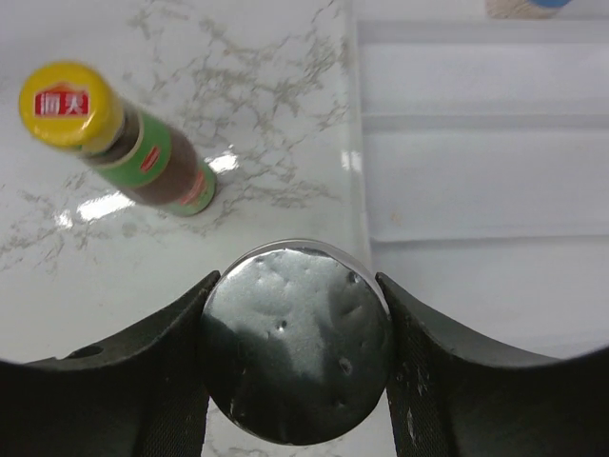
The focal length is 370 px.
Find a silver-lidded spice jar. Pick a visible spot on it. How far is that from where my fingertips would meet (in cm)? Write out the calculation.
Where the fingertips would meet: pixel (298, 281), depth ≈ 14.9 cm
Silver-lidded spice jar: pixel (297, 345), depth ≈ 11.2 cm
Forward = object depth − fingertip depth = 11.2 − 14.9 = -3.7 cm
Right of the fingertips ≈ 0.0 cm
Down from the fingertips ≈ 1.4 cm
Distance = √(forward² + right² + down²) = √((-3.7)² + 0.0² + 1.4²) = 4.0 cm
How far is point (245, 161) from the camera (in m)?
0.325
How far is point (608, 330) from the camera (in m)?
0.335
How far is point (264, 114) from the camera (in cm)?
32.9
